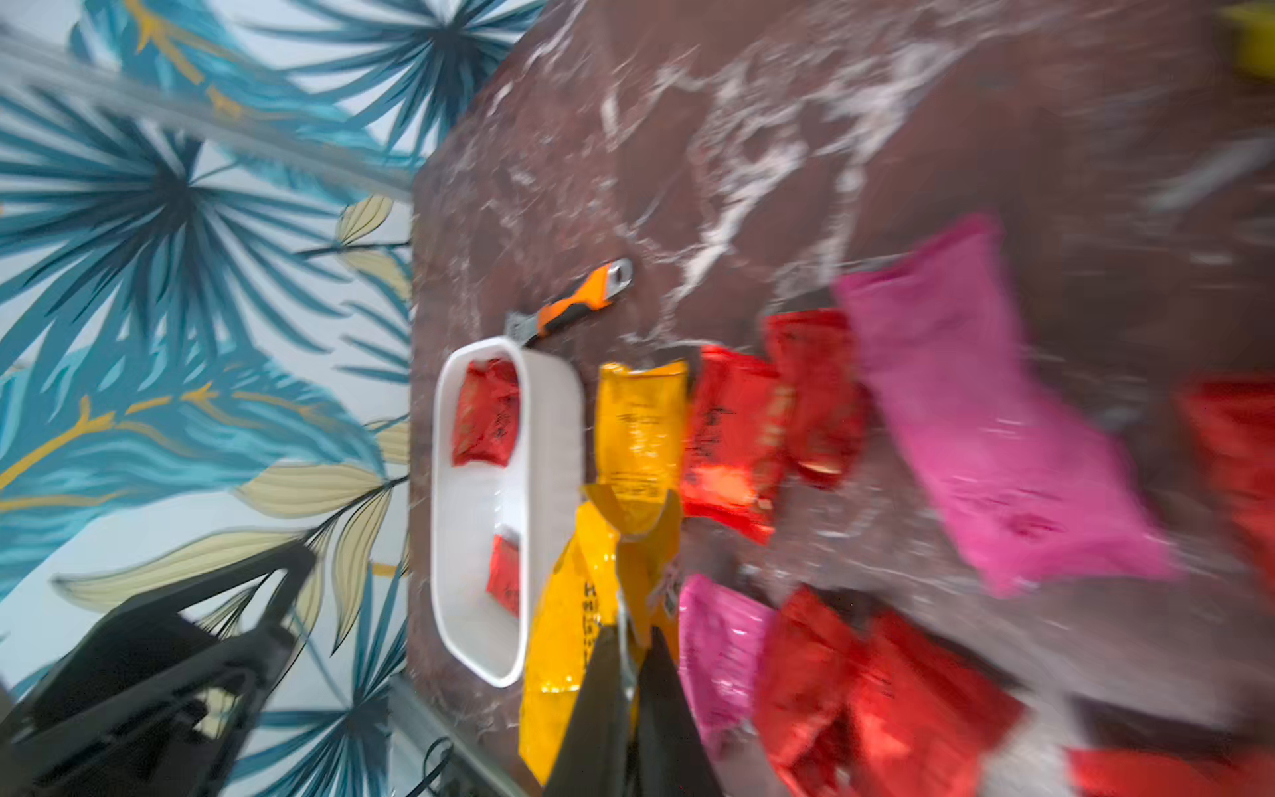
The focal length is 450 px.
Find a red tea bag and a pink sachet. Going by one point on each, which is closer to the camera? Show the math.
Red tea bag: pixel (732, 463), depth ≈ 23.8 cm
Pink sachet: pixel (1024, 477), depth ≈ 14.9 cm
Compare the depths: 14.9 < 23.8
Closer: pink sachet
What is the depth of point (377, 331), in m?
0.72
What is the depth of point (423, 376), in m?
0.64
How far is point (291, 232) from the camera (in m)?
0.66
